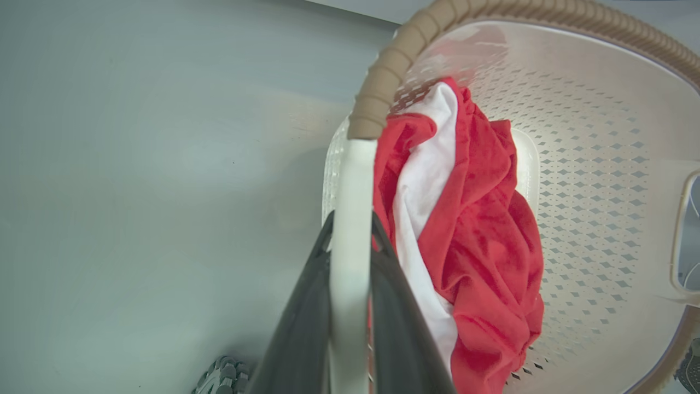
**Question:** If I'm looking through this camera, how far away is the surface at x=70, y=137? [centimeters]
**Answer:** 31.6

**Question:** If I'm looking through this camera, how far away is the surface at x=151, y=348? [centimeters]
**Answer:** 38.1

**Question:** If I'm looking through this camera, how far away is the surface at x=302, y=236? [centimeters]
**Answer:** 43.9

